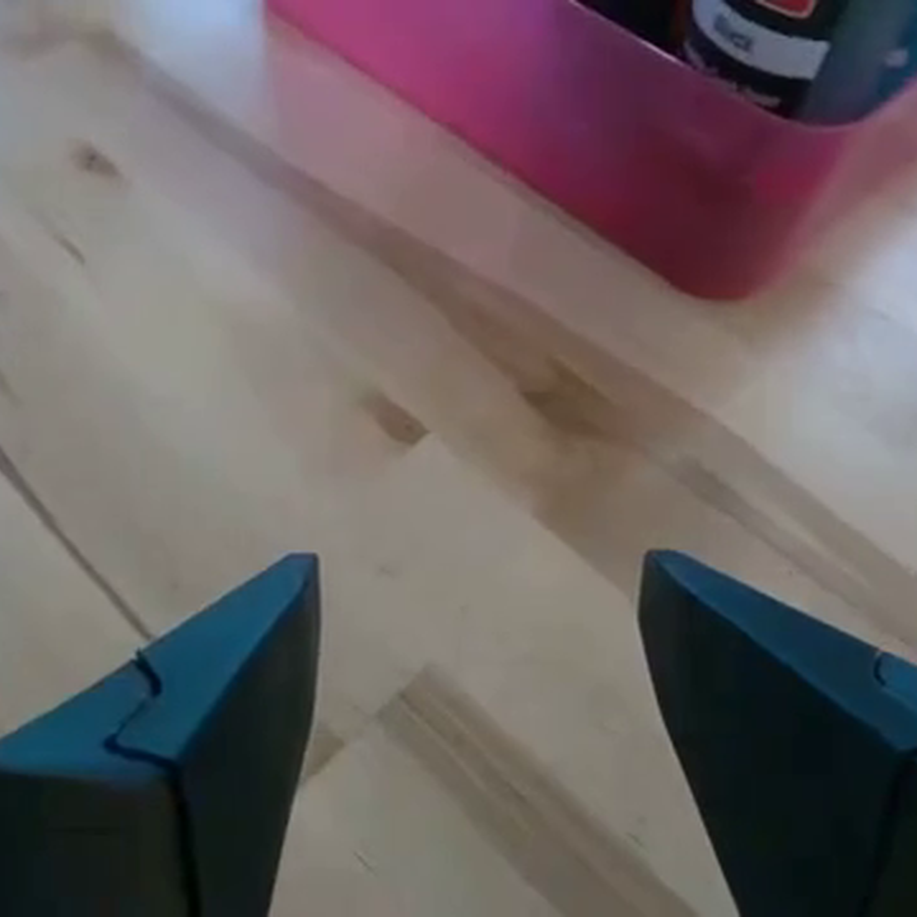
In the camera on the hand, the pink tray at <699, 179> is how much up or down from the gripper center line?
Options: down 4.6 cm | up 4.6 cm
up 4.6 cm
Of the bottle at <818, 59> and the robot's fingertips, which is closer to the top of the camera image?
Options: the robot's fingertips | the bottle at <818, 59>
the bottle at <818, 59>
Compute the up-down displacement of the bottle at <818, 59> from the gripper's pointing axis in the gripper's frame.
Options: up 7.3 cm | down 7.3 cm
up 7.3 cm
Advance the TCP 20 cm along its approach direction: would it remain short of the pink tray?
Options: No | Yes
No
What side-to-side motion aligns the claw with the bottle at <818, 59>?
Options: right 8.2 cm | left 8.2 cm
right 8.2 cm
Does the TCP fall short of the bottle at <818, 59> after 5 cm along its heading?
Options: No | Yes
Yes
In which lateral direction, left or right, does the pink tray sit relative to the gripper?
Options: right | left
right
